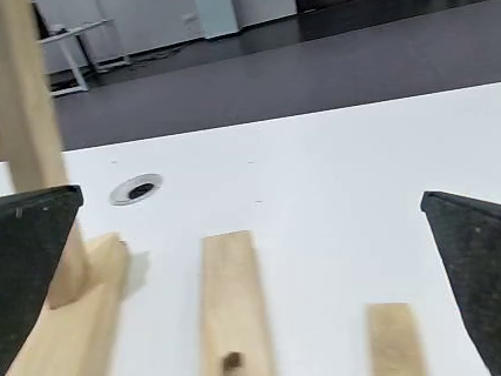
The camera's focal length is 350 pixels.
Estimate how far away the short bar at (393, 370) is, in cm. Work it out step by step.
True size ≈ 2.4 cm
Edges: (371, 373), (427, 367)
Size in pixels = √((427 − 371)² + (373 − 367)²) = 56 px
Depth = focal length × true size / size in pixels = 350 × 2.4 / 56 = 15.0 cm
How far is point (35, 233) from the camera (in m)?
0.078
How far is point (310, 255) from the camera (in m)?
0.238
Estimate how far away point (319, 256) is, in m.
0.235
